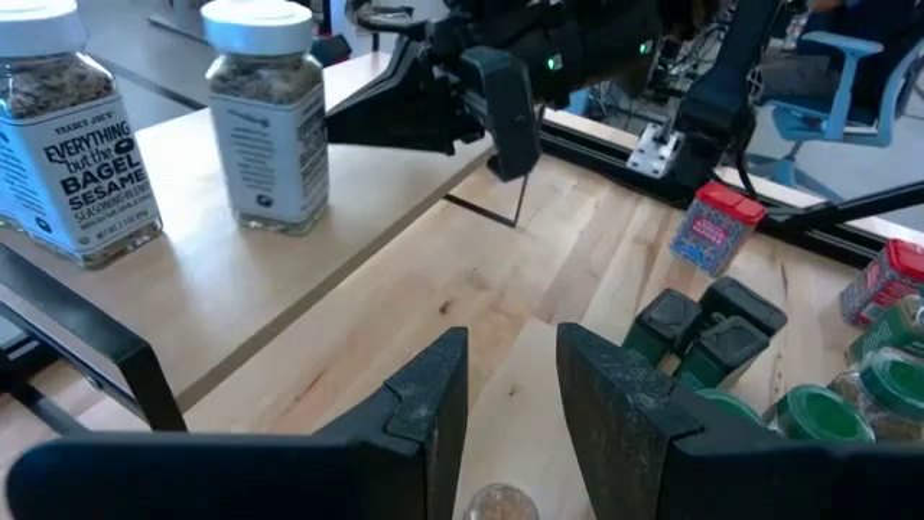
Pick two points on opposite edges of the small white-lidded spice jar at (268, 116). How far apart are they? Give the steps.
Real span ≈ 4.9 cm
Endpoints: (214, 120), (323, 113)
Span in pixels = sqrt((323 - 214)^2 + (120 - 113)^2) = 109 px
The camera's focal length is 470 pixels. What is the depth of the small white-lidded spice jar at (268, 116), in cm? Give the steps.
Depth = focal length * real span / span in pixels = 470 * 4.9 / 109 = 21.1 cm
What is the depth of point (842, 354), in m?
0.459
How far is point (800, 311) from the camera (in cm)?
50.1
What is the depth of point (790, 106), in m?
1.630
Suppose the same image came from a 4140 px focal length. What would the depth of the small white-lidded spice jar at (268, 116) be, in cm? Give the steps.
Depth = focal length * real span / span in pixels = 4140 * 4.9 / 109 = 186.1 cm
